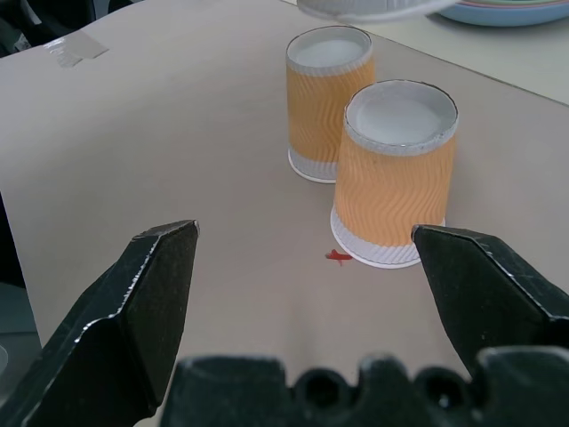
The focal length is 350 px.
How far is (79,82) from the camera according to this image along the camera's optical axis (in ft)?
1.393

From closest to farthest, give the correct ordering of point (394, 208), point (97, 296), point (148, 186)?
point (97, 296) → point (394, 208) → point (148, 186)

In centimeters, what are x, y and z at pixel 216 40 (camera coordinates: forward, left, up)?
(44.7, 8.2, 22.2)

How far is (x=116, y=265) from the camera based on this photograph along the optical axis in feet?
0.222

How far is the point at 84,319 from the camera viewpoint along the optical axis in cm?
5.7

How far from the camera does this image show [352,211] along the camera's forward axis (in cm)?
19.9

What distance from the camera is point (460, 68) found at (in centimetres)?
33.9

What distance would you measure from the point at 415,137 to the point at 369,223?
0.054 metres

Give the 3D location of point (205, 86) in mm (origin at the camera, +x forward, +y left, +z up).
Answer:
(379, 81, 137)

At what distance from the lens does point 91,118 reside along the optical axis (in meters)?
0.369

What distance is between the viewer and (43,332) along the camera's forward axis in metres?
0.215

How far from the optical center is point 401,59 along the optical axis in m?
0.361

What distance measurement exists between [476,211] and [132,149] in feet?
0.947

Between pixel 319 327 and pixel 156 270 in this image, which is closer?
pixel 156 270

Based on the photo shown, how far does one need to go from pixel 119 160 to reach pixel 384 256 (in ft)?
0.802

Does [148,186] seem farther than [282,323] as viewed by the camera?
Yes

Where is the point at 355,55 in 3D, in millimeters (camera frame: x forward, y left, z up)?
(214, -46, 97)

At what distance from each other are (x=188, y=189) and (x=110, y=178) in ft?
0.253

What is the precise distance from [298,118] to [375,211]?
0.088 metres

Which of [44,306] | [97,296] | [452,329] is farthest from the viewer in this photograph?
[44,306]

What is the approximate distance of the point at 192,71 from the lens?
0.405 meters

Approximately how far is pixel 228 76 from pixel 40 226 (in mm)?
237

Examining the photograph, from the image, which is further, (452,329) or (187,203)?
(187,203)
